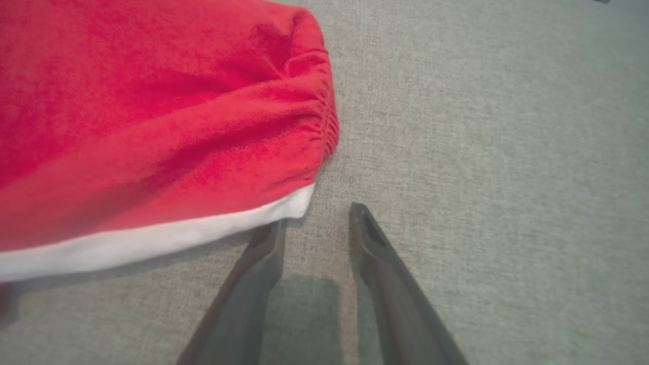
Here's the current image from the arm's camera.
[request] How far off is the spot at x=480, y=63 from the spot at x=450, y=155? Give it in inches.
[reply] About 2.8 in, straight-line.
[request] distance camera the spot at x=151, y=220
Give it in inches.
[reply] Approximately 2.9 in.
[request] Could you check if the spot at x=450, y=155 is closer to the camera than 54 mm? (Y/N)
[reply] N
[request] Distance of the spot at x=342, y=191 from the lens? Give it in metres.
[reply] The camera is 0.104 m from the spot at x=342, y=191.
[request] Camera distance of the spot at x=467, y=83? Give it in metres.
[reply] 0.137 m.
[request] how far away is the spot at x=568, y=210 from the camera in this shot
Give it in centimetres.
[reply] About 10.8 cm from the camera.
